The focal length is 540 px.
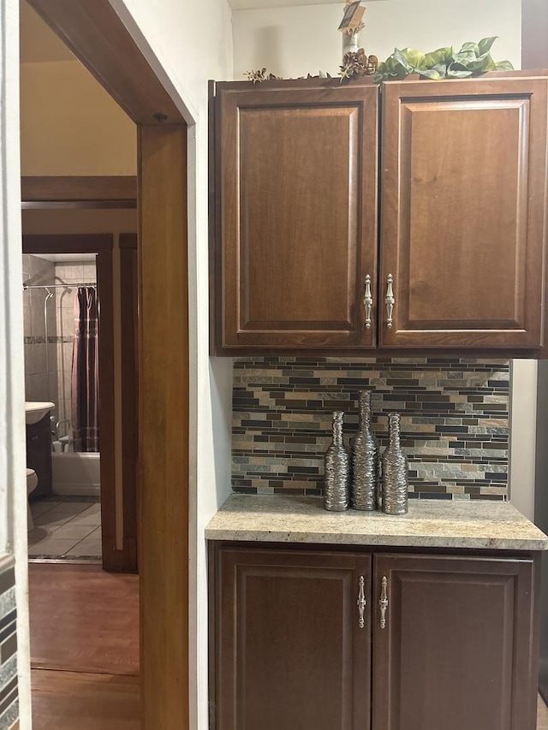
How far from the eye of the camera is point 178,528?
1508 millimetres

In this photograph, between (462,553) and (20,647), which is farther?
(462,553)

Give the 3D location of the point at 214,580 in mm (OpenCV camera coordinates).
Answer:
(-177, 642, 1602)

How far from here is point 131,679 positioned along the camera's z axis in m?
2.23

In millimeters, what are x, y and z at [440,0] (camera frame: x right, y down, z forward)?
(590, -1292, 1905)

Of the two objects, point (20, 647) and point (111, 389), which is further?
point (111, 389)

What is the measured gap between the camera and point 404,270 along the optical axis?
162cm

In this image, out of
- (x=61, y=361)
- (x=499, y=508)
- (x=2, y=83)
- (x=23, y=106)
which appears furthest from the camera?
(x=61, y=361)

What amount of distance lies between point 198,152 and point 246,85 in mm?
303

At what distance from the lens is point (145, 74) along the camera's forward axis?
117 cm

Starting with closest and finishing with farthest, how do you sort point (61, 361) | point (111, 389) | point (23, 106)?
point (23, 106) < point (111, 389) < point (61, 361)

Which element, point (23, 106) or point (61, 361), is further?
point (61, 361)

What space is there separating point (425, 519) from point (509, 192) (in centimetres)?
102

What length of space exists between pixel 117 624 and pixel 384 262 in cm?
219

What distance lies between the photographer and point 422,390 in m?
1.95

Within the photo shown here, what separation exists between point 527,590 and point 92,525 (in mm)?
3333

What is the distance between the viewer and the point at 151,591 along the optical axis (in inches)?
60.1

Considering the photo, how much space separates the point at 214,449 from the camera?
174cm

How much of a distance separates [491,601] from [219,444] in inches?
37.1

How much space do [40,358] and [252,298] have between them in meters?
4.07

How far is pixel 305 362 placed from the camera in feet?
6.52

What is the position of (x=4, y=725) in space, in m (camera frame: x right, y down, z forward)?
(-0.29, 0.39, 0.58)

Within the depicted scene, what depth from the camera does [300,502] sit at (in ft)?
6.19
